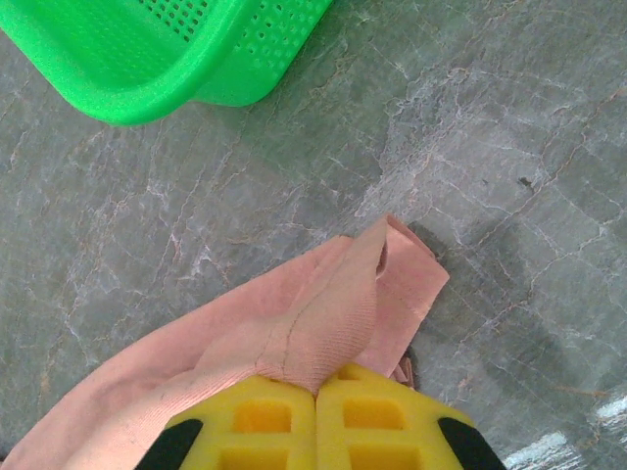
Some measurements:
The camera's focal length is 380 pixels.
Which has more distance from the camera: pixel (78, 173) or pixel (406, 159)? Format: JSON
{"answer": "pixel (78, 173)"}

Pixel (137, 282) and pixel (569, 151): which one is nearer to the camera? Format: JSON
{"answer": "pixel (569, 151)"}

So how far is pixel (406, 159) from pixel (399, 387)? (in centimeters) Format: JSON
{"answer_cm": 15.7}

